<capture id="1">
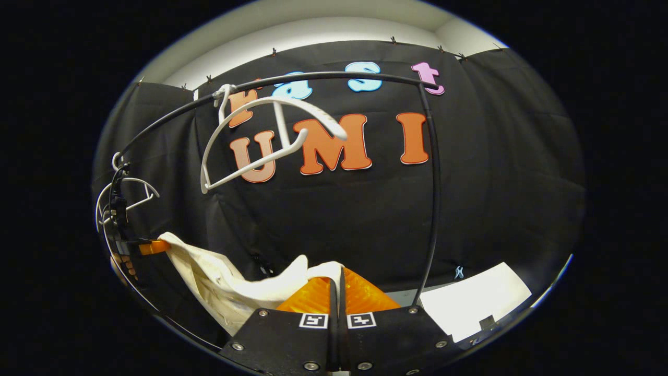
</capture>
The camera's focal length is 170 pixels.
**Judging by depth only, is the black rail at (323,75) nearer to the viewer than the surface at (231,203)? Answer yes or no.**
Yes.

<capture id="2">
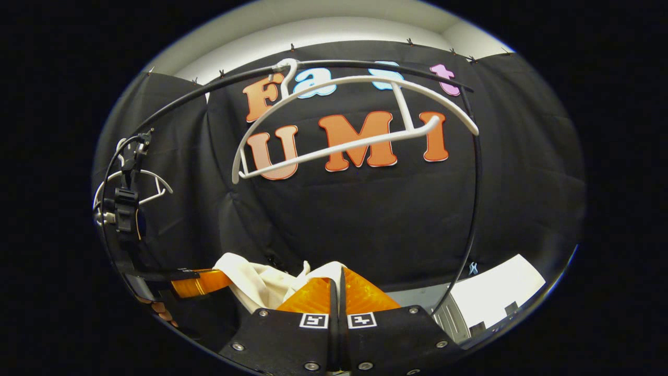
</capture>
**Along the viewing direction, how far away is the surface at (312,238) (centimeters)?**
About 99.6 cm.

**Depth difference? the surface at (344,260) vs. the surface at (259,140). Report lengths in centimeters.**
About 20.2 cm.

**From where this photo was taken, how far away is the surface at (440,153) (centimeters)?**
About 77.9 cm.

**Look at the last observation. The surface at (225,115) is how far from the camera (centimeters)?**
About 81.3 cm.

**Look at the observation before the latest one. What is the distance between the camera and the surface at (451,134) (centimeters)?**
About 75.9 cm.

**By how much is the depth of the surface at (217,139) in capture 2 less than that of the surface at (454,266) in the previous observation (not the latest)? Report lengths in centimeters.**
20.8 cm.

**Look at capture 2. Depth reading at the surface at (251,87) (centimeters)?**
About 75.5 cm.

